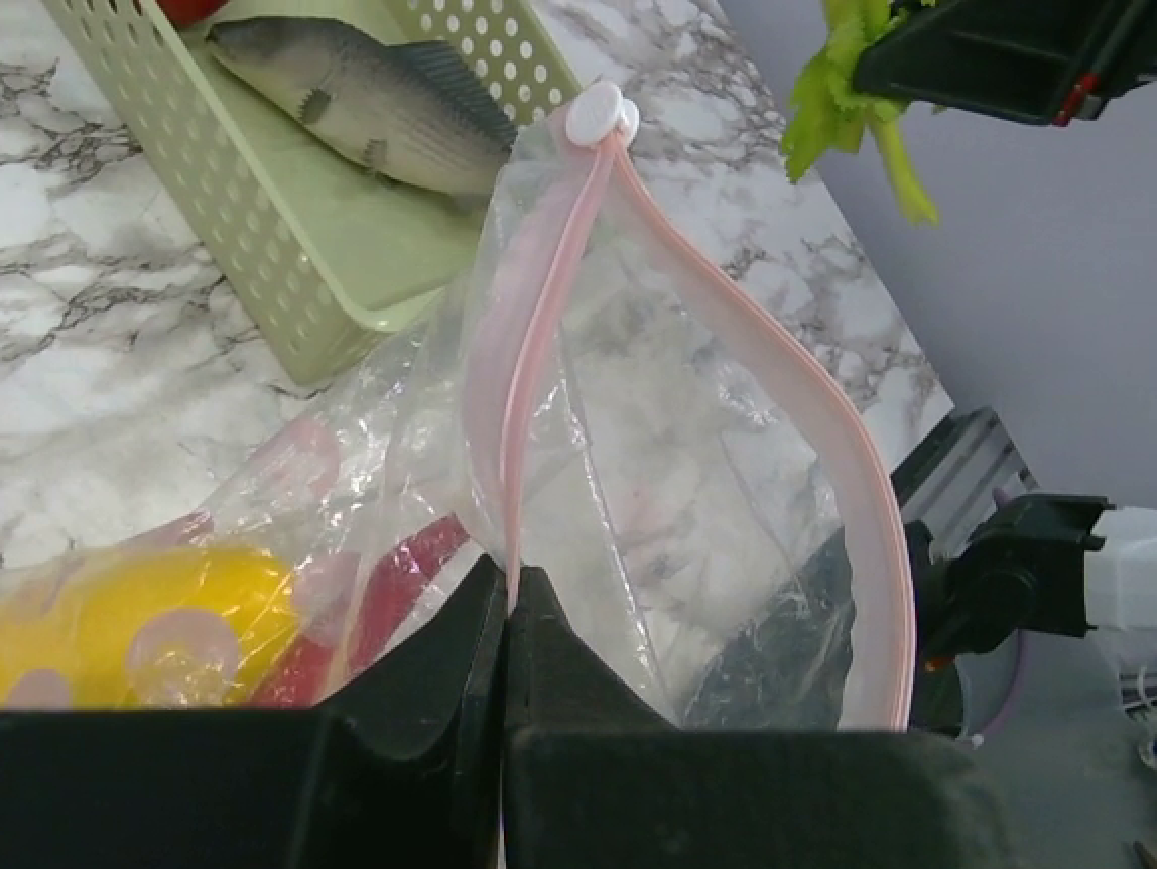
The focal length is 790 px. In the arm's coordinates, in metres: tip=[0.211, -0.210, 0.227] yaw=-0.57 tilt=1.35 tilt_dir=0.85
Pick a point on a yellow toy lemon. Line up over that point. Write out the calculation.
Yellow toy lemon: at (63, 636)
Spot straight below the gripper: (238, 719)
Error right in the picture ≈ -0.068 m
Error up in the picture ≈ 0.015 m
Picture right, in the arm's axes = (cos(yaw), sin(yaw)) = (cos(-0.57), sin(-0.57)) = (0.842, -0.540)
Picture up, in the arm's axes = (-sin(yaw), cos(yaw)) = (0.540, 0.842)
Move = error right · picture right + error up · picture up = -0.068 · (0.842, -0.540) + 0.015 · (0.540, 0.842) = (-0.049, 0.049) m
Target = tip + move = (0.211, -0.210) + (-0.049, 0.049) = (0.162, -0.161) m
Length of the move = √((-0.049)² + 0.049²) = 0.069 m
Lined up already (within 0.02 m)? 0.069 ≥ 0.02, so no
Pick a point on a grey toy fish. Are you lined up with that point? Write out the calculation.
Grey toy fish: at (404, 111)
Spot straight below the gripper: (238, 719)
Error right in the picture ≈ 0.024 m
Error up in the picture ≈ 0.299 m
Picture right, in the arm's axes = (cos(yaw), sin(yaw)) = (cos(-0.57), sin(-0.57)) = (0.842, -0.540)
Picture up, in the arm's axes = (-sin(yaw), cos(yaw)) = (0.540, 0.842)
Move = error right · picture right + error up · picture up = 0.024 · (0.842, -0.540) + 0.299 · (0.540, 0.842) = (0.182, 0.239) m
Target = tip + move = (0.211, -0.210) + (0.182, 0.239) = (0.393, 0.029) m
Length of the move = √(0.182² + 0.239²) = 0.300 m
Lined up (within 0.02 m)? 0.300 ≥ 0.02, so no
